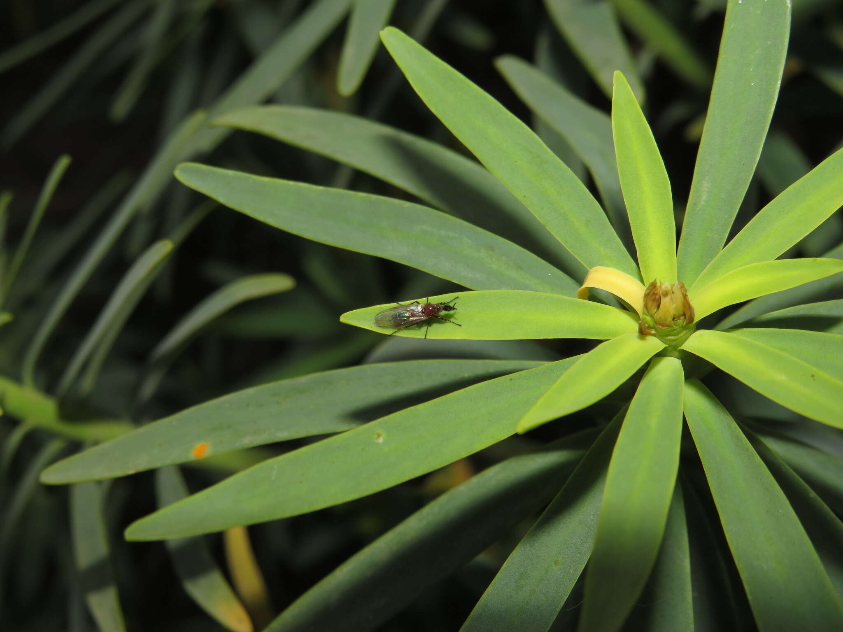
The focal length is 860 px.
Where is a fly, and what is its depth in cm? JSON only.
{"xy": [414, 314], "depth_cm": 10.8}
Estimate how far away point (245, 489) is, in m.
0.074
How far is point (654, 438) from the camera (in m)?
0.072
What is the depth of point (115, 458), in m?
0.091
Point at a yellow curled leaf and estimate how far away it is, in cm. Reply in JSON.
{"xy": [613, 286], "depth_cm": 7.9}
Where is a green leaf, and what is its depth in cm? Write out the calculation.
Position in the image: (267, 407)
Edge pixels: (45, 471), (537, 363)
Size in the image = √((537 - 45)² + (471 - 363)²) = 504 px
Actual size ≈ 5.3 cm
Depth = focal length × actual size / size in the image = 860 × 5.3 / 504 = 9.0 cm
